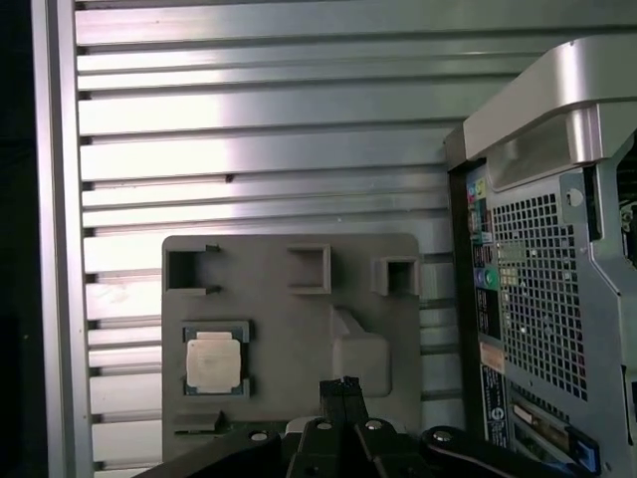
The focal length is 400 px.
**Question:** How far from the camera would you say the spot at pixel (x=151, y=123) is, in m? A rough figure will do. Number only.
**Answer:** 0.34

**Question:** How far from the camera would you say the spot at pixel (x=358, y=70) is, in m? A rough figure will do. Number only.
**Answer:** 0.35

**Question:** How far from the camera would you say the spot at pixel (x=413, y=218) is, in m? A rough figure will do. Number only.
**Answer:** 0.35

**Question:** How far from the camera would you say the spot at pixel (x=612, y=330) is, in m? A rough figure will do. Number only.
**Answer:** 0.18

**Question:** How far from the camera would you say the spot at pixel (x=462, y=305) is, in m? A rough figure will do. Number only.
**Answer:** 0.33

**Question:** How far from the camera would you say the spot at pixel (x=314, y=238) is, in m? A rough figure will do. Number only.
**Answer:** 0.34

